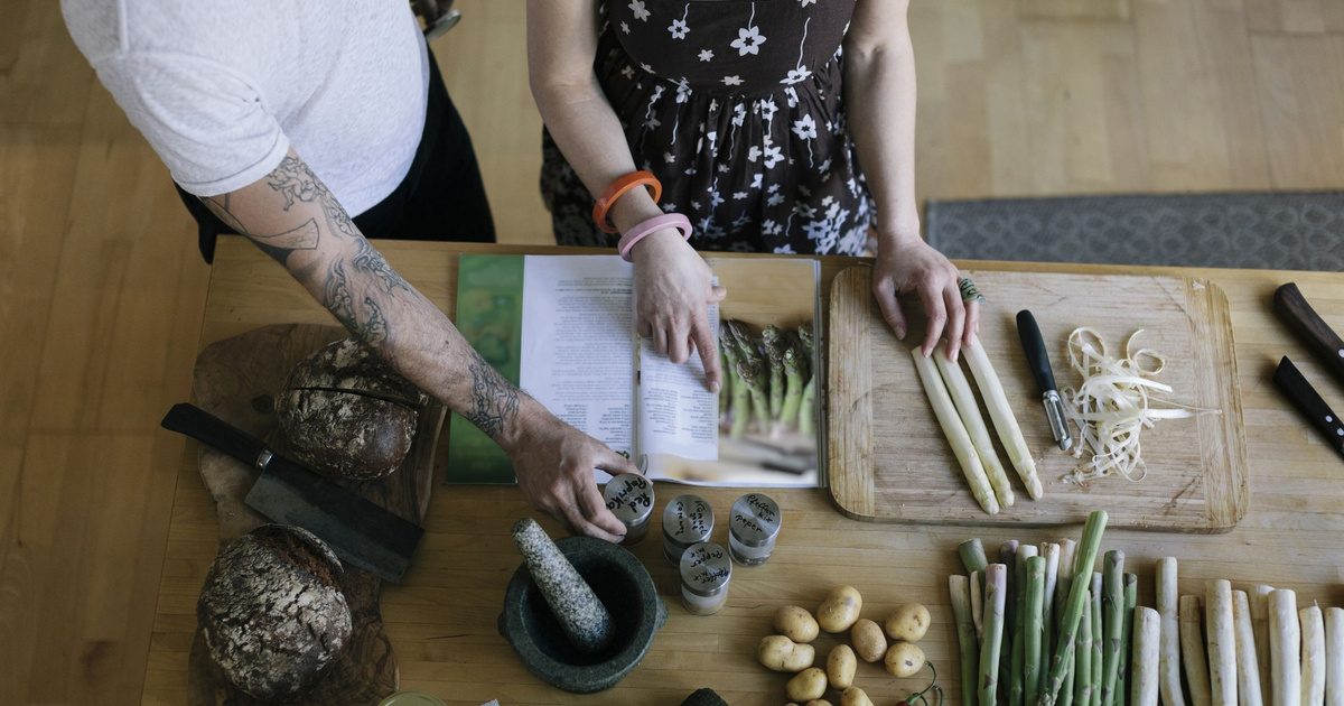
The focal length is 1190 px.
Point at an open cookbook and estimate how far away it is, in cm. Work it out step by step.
Pixel: (641, 383)
Edge pixels: (464, 335), (815, 397)
Size in the image = sqrt((815 - 464)**2 + (397 - 335)**2) = 356 px
Physical size ~ 43.4 cm
Distance = focal length * physical size / size in the image = 1190 * 43.4 / 356 = 145.1 cm
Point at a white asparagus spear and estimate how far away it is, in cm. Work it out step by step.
Pixel: (954, 432)
Edge pixels: (915, 349), (994, 513)
Size in the image = sqrt((994 - 915)**2 + (513 - 349)**2) = 182 px
Physical size ~ 21.1 cm
Distance = focal length * physical size / size in the image = 1190 * 21.1 / 182 = 138.0 cm
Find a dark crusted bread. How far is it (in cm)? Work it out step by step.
Pixel: (348, 411)
Edge pixels: (289, 375), (409, 451)
Size in the image = sqrt((409 - 289)**2 + (451 - 375)**2) = 142 px
Physical size ~ 15.5 cm
Distance = focal length * physical size / size in the image = 1190 * 15.5 / 142 = 129.9 cm
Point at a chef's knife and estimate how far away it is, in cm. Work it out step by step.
Pixel: (308, 498)
Edge pixels: (168, 411), (408, 563)
Size in the image = sqrt((408 - 168)**2 + (563 - 411)**2) = 284 px
Physical size ~ 31.6 cm
Distance = focal length * physical size / size in the image = 1190 * 31.6 / 284 = 132.4 cm
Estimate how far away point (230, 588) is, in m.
1.187
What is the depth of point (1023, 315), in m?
1.435
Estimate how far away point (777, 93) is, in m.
1.524
